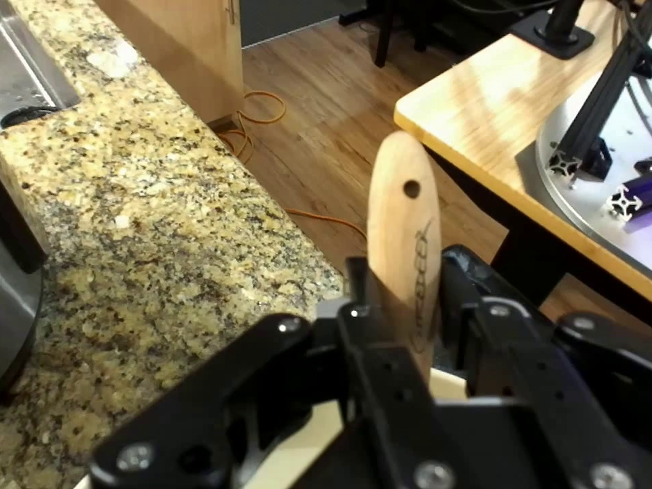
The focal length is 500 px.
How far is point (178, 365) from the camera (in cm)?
37.1
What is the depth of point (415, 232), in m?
0.147
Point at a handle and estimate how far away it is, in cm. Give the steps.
Location: (403, 225)
Edge pixels: (368, 255), (439, 255)
Size in the image = 439 − 368 = 71 px
Real size ≈ 2.1 cm
Distance = focal length × real size / size in the image = 500 × 2.1 / 71 = 14.8 cm
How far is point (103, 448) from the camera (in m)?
0.083
